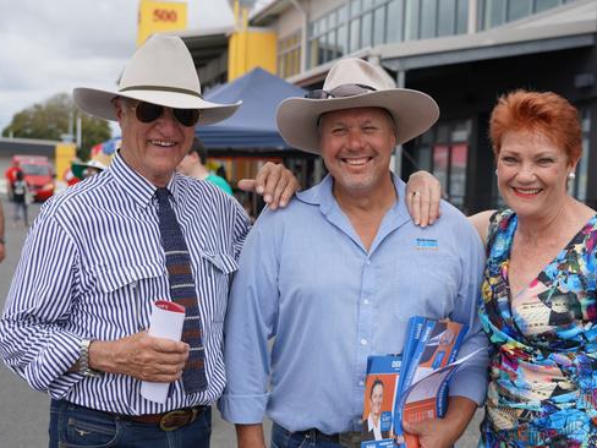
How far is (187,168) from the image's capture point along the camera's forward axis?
5.78 m

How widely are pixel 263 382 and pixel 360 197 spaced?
726 millimetres

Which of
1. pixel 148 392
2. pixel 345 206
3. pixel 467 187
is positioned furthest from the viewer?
pixel 467 187

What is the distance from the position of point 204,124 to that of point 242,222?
462 mm

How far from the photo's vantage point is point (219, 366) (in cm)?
248

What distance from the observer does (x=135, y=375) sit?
217 centimetres

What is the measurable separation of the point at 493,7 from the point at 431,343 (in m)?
13.8

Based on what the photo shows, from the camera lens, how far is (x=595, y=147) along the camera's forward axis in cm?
1234

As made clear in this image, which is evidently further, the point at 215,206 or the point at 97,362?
the point at 215,206

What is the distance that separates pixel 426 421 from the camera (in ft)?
7.84

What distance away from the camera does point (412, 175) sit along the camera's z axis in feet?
8.93

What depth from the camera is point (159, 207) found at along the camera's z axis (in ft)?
8.04

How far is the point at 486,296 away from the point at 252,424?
2.99 feet

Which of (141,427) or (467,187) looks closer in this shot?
(141,427)

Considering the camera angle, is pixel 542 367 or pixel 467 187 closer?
pixel 542 367

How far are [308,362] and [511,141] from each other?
100cm

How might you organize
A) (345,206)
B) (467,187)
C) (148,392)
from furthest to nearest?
(467,187) → (345,206) → (148,392)

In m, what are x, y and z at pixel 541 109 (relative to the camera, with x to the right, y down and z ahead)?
(0.78, -0.37, 2.26)

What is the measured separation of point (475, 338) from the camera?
2.53m

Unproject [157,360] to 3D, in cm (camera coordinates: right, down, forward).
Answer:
(-41, 40, 211)

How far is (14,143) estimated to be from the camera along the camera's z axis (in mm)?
70057

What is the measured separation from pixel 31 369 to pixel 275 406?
0.81 m

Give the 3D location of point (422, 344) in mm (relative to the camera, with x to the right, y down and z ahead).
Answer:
(385, 374, 2209)
